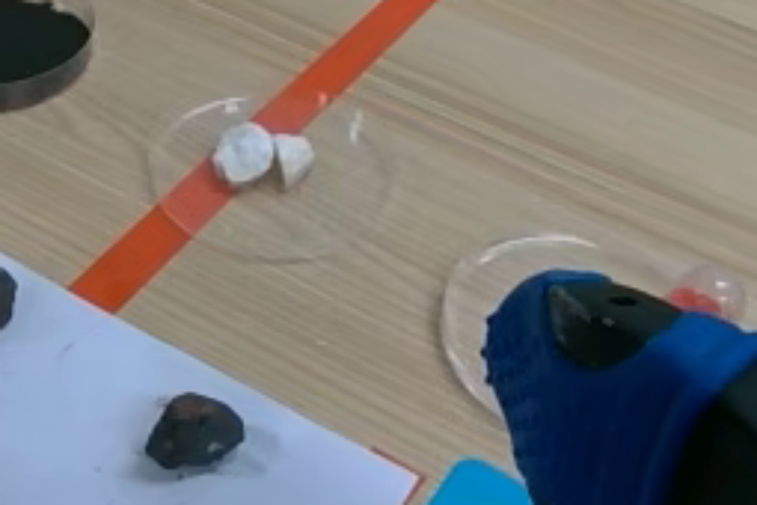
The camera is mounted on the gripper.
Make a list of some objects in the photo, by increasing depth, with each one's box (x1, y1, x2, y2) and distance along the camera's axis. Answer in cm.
- dark rock: [145, 392, 246, 469]; 34.1 cm
- clear petri dish: [439, 232, 745, 416]; 41.2 cm
- white stone: [211, 122, 276, 190]; 43.0 cm
- white stone: [273, 134, 315, 190]; 43.4 cm
- clear petri dish: [148, 98, 392, 261]; 43.8 cm

